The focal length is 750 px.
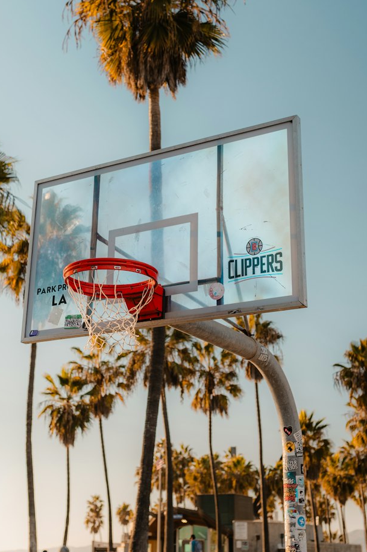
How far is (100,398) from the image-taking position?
152 feet

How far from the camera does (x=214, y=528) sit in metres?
53.0

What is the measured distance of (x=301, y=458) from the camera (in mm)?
9945

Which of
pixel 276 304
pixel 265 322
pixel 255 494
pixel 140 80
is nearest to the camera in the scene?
pixel 276 304

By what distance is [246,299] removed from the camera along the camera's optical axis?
9.07 metres

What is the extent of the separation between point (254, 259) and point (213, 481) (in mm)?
36376

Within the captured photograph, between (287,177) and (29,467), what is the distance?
24.6 metres

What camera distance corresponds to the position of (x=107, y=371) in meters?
45.9

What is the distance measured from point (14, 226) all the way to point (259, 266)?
902 inches

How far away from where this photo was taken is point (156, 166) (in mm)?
10822

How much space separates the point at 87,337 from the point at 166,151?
291 centimetres

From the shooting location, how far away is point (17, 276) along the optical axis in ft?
106

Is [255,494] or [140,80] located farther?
[255,494]

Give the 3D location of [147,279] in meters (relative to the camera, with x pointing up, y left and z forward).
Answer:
(-0.05, 0.47, 9.88)

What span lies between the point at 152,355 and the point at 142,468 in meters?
2.82

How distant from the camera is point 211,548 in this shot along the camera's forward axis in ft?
193

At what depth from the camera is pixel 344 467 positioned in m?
69.7

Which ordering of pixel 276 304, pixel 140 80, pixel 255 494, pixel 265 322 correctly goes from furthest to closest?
1. pixel 255 494
2. pixel 265 322
3. pixel 140 80
4. pixel 276 304

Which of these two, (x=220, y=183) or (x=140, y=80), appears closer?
(x=220, y=183)

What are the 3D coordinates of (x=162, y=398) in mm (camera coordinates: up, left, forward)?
(-6212, 1089, 38497)

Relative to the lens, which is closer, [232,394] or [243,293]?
[243,293]

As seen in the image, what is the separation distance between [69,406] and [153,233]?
37302 mm

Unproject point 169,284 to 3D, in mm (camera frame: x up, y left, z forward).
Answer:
(-112, 192, 9852)
